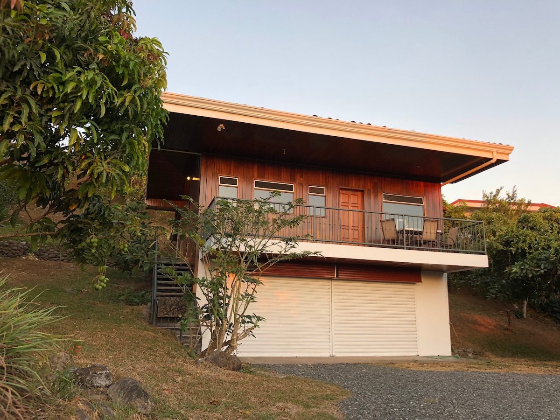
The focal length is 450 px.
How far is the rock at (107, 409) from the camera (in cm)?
376.0
